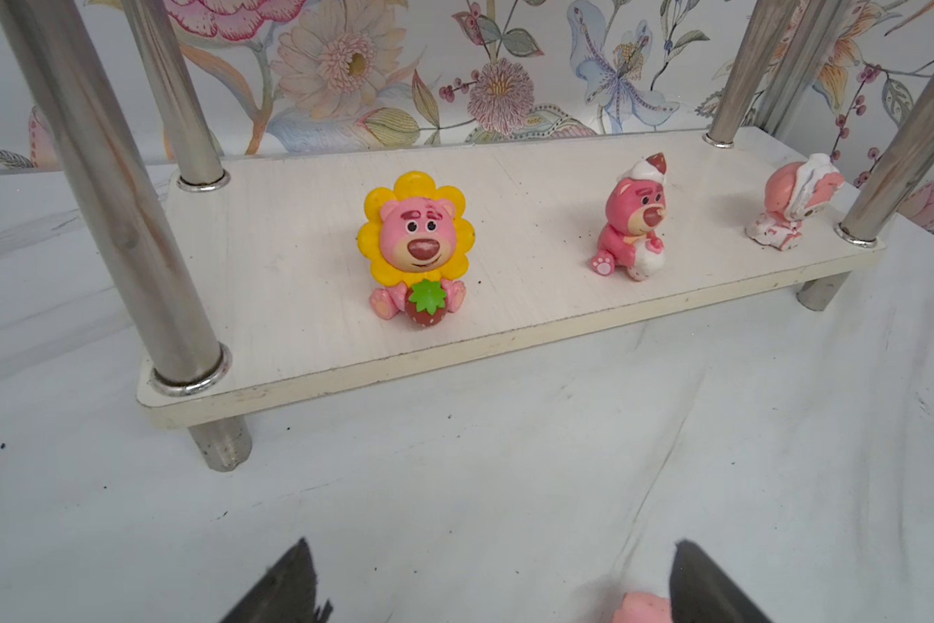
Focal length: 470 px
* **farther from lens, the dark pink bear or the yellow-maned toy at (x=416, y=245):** The dark pink bear.
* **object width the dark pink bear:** 33 mm.
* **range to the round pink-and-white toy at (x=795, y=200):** 312 mm.
